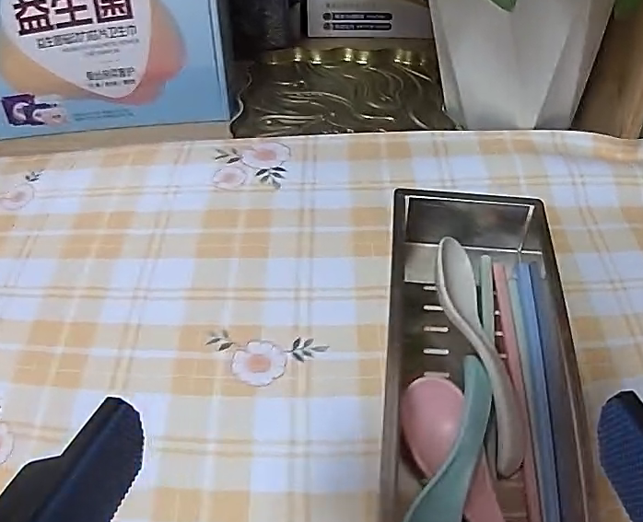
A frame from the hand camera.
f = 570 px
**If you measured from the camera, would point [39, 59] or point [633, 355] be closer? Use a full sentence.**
In the comparison between point [39, 59] and point [633, 355], the closer to the camera is point [633, 355].

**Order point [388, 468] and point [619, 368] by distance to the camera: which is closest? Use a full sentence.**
Out of point [388, 468] and point [619, 368], closest to the camera is point [388, 468].

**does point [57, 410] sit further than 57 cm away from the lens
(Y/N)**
N

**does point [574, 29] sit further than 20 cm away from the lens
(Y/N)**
Y

